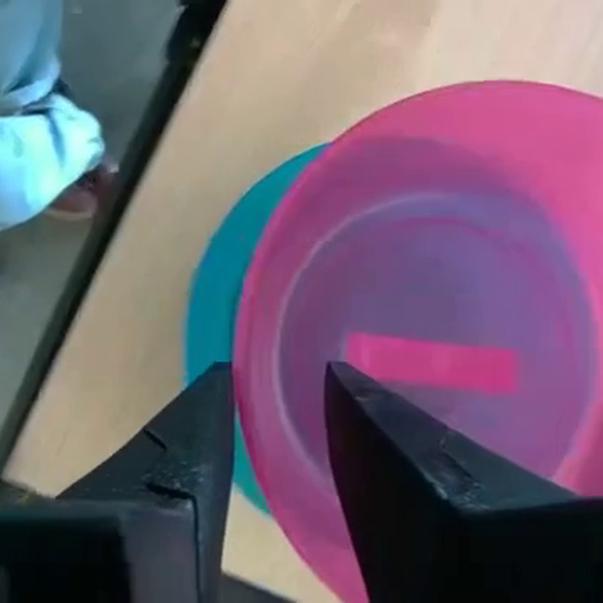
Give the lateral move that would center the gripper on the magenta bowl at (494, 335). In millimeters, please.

Approximately 56 millimeters right.

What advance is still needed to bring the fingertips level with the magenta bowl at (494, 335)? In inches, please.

Looks like 1.3 inches.

